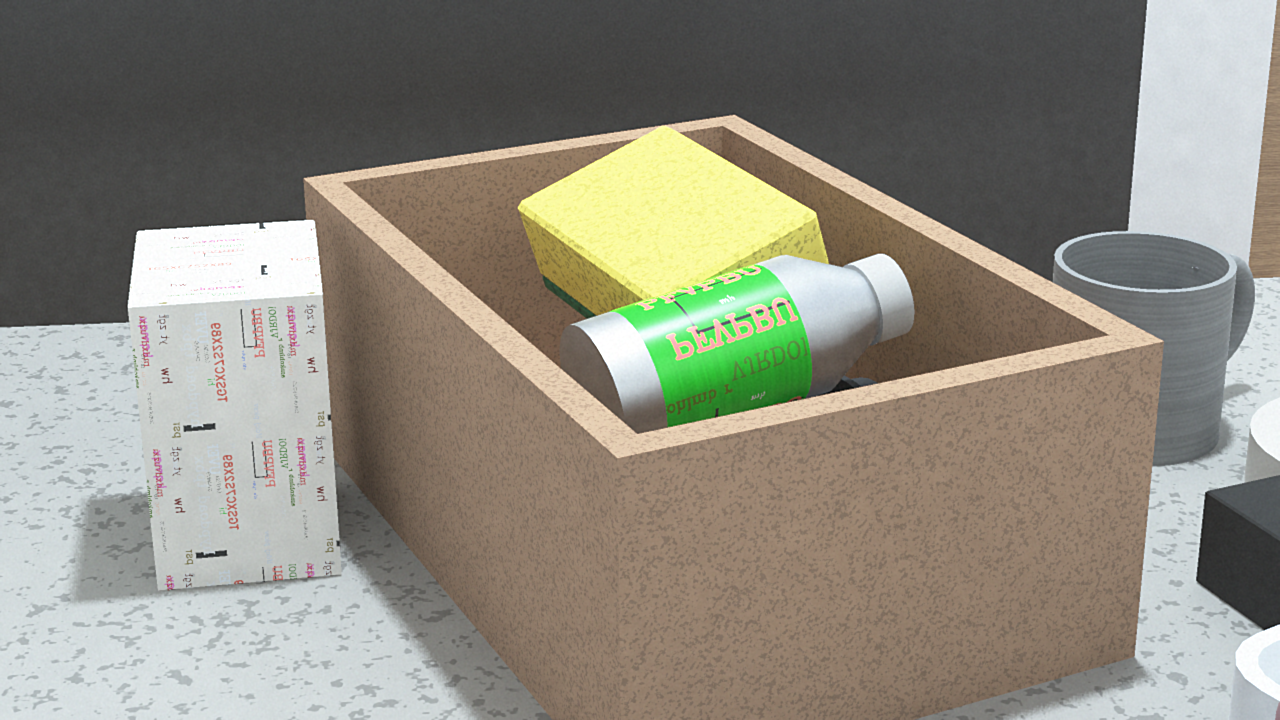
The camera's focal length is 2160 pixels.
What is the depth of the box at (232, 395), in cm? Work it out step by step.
True span ≈ 13.8 cm
Edges: (218, 226), (249, 582)
Span in pixels = √((249 − 218)² + (582 − 226)²) = 357 px
Depth = focal length × true span ÷ span in pixels = 2160 × 13.8 ÷ 357 = 83.5 cm
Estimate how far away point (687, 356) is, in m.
0.713
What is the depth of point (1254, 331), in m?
1.041
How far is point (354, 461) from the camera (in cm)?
88.9
